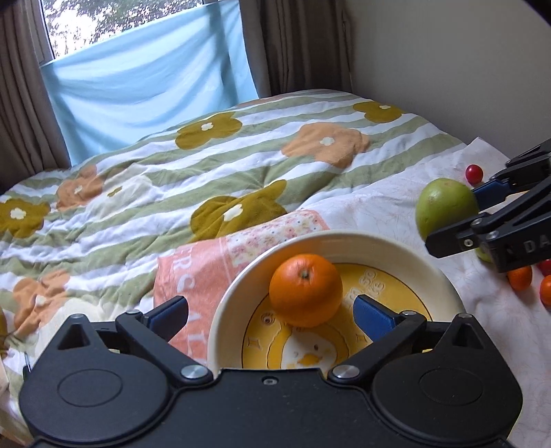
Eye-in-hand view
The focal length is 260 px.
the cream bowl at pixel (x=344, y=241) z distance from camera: 9 in.
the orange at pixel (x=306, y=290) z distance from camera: 7 in.
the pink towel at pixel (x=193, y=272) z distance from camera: 10 in.
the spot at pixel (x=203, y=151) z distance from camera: 32 in.
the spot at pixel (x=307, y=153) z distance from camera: 29 in.
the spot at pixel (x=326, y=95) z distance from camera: 43 in.
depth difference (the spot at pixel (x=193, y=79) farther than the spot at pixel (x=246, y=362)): 38 in.
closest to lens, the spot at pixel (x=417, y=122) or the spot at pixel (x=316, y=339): The spot at pixel (x=316, y=339).
